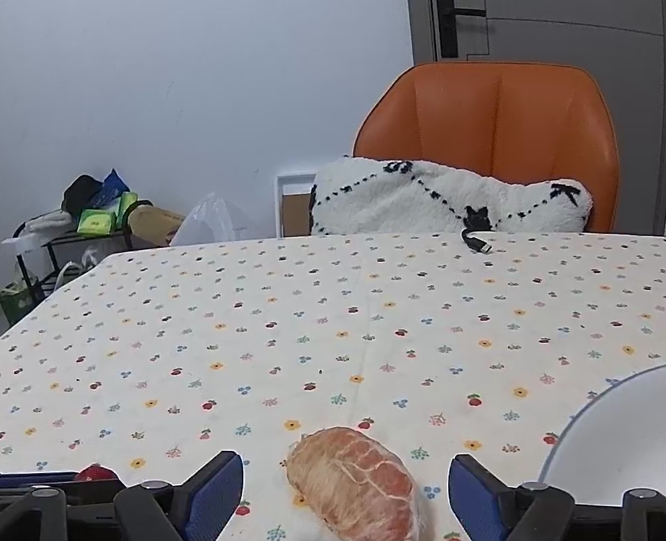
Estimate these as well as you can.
The picture puts the point at (484,169) at a depth of 0.87 m.
The picture puts the point at (498,3) at a depth of 1.37 m.
The picture puts the point at (663,102) at a depth of 1.37 m.
The picture puts the point at (37,469) at a depth of 0.22 m.
